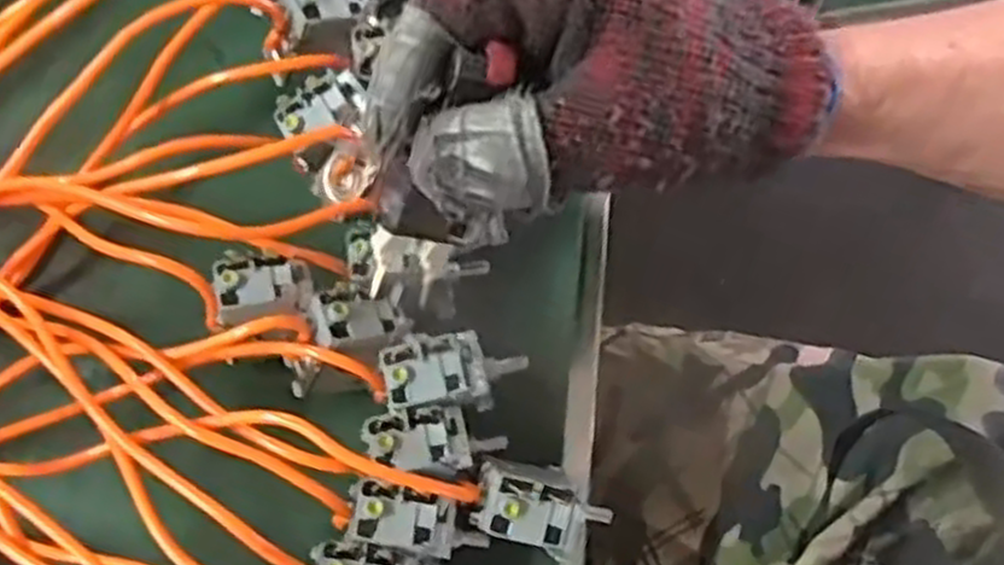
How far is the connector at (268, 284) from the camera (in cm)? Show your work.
Edge pixels: (210, 287), (313, 287)
Physical span ≈ 4.0 cm
Span in the image = 313 - 210 = 103 px
Focal length ≈ 890 px
Distance from the camera = focal length * physical span / span in the image = 890 * 4.0 / 103 = 34.6 cm
